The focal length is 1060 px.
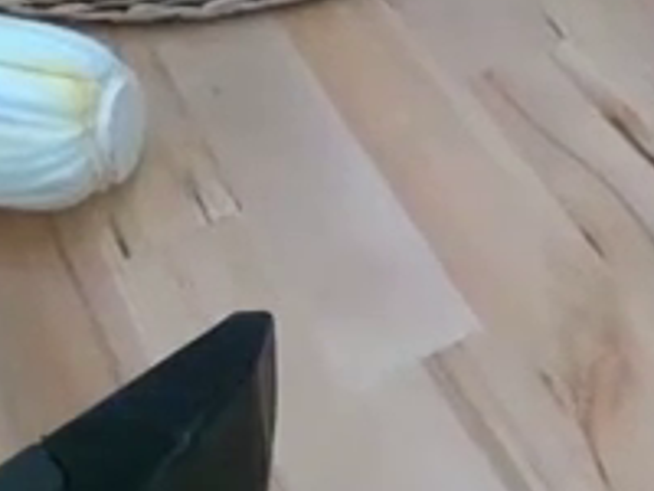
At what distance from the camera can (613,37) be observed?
37.1cm

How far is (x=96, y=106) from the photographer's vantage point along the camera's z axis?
30.7cm

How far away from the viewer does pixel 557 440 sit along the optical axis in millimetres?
286

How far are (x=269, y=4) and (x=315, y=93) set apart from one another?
0.043m

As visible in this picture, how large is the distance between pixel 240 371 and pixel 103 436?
0.016 m

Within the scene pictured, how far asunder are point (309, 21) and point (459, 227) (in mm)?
105

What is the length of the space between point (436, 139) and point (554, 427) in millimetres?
106

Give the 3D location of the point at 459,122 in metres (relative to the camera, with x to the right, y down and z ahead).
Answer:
(0.045, -0.041, 0.351)

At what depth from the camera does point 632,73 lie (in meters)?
0.361

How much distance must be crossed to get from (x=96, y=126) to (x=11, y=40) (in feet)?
0.120

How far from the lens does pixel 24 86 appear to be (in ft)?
0.998

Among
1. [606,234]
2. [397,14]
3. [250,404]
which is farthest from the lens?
[397,14]

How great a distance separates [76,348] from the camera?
30.8cm

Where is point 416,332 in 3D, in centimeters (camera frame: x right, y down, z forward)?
(2.7, 2.4, 30.7)

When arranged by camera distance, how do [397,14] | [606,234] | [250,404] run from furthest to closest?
[397,14] > [606,234] > [250,404]

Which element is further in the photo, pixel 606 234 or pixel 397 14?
pixel 397 14

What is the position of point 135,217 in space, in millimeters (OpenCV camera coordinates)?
(-58, -9, 334)

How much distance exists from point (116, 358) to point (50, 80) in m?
0.081

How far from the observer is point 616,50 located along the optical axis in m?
0.367

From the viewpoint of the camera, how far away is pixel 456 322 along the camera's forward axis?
308mm

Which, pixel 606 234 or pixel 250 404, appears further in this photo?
pixel 606 234

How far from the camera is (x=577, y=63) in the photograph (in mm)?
364
